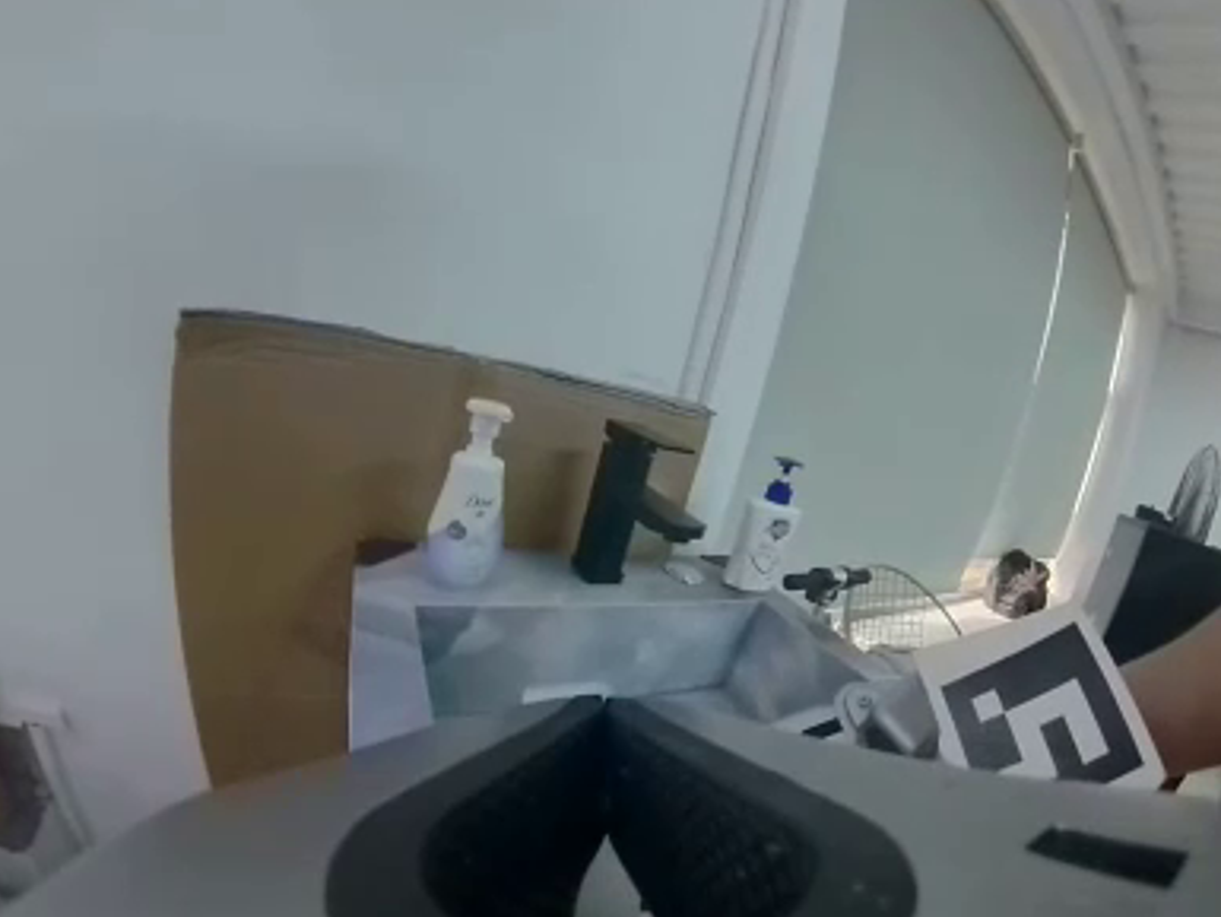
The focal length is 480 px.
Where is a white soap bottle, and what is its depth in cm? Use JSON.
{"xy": [467, 525], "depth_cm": 39.4}
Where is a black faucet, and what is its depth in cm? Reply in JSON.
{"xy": [623, 496], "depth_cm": 48.5}
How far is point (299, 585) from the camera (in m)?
0.463
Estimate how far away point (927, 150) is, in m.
0.981
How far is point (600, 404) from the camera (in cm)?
54.7
